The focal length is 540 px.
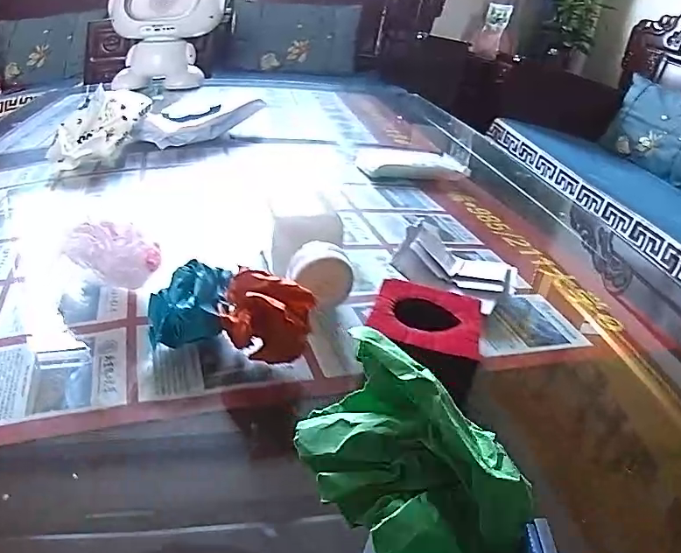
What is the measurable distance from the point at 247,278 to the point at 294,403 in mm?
69

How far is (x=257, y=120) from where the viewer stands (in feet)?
2.828

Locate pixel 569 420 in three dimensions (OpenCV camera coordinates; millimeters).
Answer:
(132, 81, 283)

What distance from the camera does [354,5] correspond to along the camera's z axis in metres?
2.088

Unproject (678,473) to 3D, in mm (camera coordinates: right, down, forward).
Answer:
(193, 107, 248)

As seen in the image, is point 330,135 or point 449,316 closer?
point 449,316

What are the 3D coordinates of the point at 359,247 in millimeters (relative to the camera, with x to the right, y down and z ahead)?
(15, -25, 452)

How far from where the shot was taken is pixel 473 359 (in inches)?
11.06

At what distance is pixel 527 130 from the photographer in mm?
1624

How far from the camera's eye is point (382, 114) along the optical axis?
1.036 metres

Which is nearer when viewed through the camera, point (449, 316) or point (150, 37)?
point (449, 316)

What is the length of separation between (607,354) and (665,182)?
141.2cm

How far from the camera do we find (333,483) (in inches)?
4.87

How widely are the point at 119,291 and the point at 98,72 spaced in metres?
1.587

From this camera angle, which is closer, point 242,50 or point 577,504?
point 577,504

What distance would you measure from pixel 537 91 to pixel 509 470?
1.869m

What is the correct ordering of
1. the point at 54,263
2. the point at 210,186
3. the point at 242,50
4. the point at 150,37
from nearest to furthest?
the point at 54,263, the point at 210,186, the point at 150,37, the point at 242,50

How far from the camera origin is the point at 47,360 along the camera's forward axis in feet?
0.935

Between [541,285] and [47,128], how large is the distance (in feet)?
2.664

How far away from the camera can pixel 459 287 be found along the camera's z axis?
0.387m

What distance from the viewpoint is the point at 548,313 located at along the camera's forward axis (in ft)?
1.291

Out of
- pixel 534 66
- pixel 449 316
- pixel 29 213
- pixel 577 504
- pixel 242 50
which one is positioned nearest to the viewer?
pixel 577 504

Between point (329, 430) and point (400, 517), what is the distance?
0.108 ft
